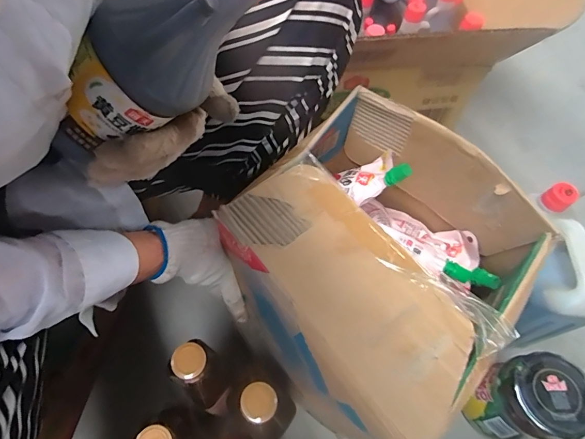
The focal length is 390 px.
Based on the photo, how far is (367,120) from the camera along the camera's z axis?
1.561ft

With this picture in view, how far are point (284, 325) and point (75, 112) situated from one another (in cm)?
24.9

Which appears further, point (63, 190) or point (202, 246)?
point (202, 246)

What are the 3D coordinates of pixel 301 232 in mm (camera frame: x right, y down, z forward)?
(7, 12, 350)

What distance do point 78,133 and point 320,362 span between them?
10.53 inches

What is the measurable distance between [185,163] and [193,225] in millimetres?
145

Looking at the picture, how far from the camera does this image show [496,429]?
0.488 metres

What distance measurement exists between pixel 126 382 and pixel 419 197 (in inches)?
19.07

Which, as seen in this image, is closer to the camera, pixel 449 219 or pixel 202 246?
pixel 202 246

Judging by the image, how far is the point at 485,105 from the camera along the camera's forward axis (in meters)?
0.877

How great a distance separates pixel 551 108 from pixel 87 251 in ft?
3.028

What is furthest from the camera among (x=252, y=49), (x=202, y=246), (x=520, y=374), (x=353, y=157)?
(x=353, y=157)

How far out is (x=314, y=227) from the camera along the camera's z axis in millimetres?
354

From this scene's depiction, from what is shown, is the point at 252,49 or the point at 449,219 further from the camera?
the point at 449,219

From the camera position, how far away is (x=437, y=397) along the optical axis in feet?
0.941

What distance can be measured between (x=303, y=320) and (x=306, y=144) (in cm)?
18.6

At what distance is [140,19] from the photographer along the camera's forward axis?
217 mm

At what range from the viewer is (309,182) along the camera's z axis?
1.263 ft

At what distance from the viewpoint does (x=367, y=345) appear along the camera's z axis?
0.304m

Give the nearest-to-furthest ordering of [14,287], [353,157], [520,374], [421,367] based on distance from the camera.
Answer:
[14,287] → [421,367] → [520,374] → [353,157]

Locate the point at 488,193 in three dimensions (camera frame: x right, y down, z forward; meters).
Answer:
(0.196, -0.026, 0.406)

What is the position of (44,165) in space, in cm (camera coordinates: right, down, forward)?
(-19.4, -4.2, 28.6)

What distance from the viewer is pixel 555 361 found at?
0.443 metres
